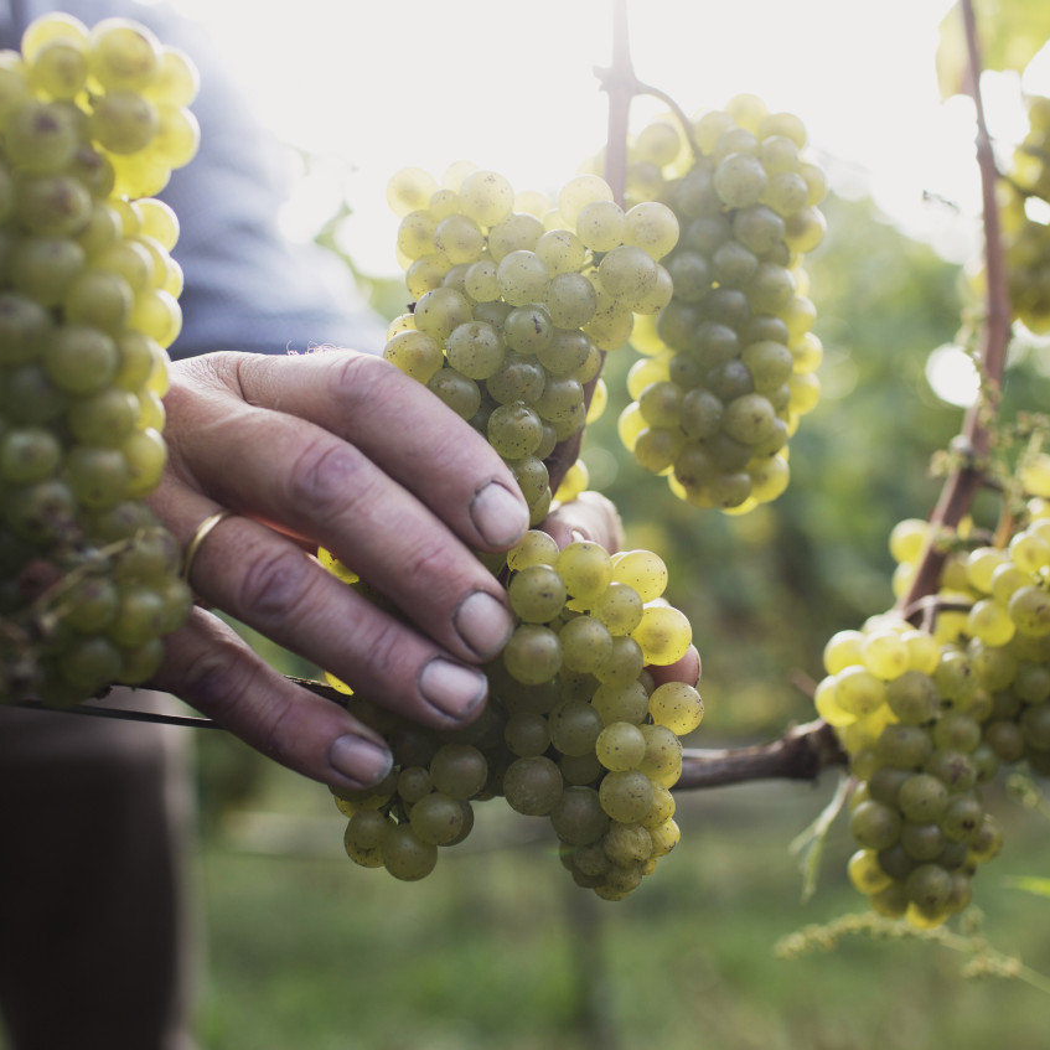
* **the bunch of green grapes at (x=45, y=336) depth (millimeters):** 308
